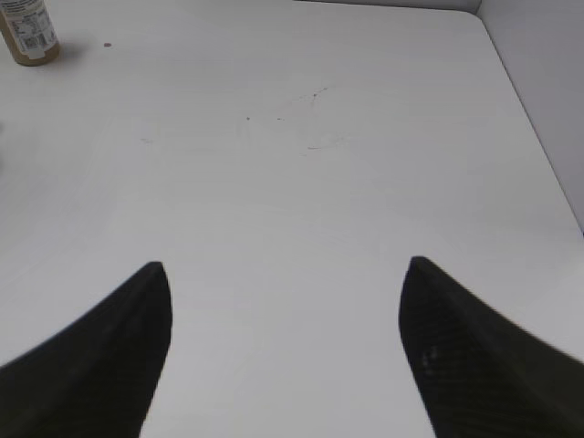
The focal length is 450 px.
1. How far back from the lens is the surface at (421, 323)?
about 108 millimeters
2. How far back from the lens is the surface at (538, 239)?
about 396 millimeters
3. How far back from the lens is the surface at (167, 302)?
about 116 millimeters
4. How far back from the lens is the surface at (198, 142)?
about 447 millimeters
